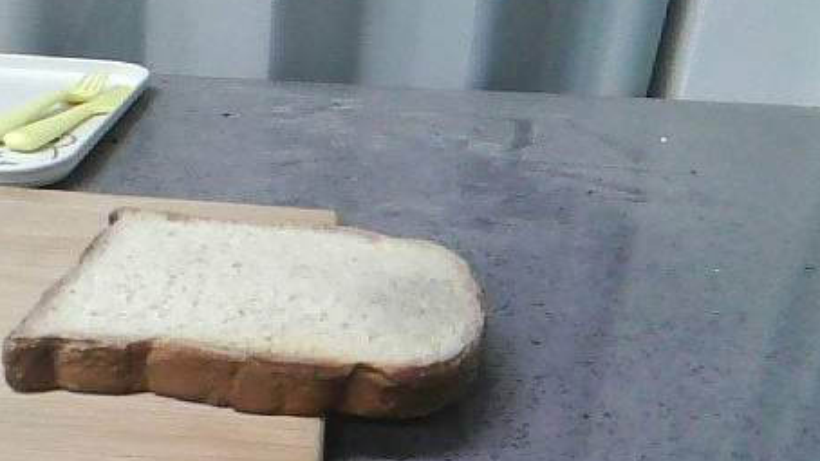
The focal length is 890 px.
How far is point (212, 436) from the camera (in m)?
0.242
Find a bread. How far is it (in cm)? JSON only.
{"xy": [262, 319], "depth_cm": 26.9}
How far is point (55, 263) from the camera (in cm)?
33.9
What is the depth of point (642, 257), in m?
0.408
